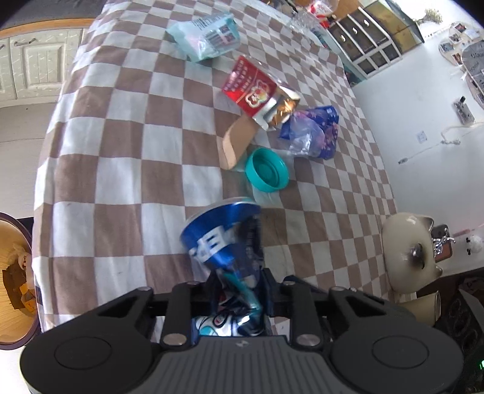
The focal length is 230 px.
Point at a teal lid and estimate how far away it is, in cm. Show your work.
Position in the image: (266, 169)
Edges: (252, 151), (278, 190)
Size in pixels = √((278 - 252)² + (190 - 151)²) = 47 px
Real size ≈ 4.9 cm
Distance from the camera = focal length · real size / size in pixels = 230 · 4.9 / 47 = 24.0 cm
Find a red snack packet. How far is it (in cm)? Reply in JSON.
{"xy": [257, 89], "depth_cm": 22.1}
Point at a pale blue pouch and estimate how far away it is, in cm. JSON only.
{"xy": [205, 38], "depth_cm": 21.5}
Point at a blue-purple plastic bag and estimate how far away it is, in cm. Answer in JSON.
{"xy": [311, 133], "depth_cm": 23.0}
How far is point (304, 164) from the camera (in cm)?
29.5
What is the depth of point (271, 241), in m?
0.225
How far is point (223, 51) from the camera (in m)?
0.229
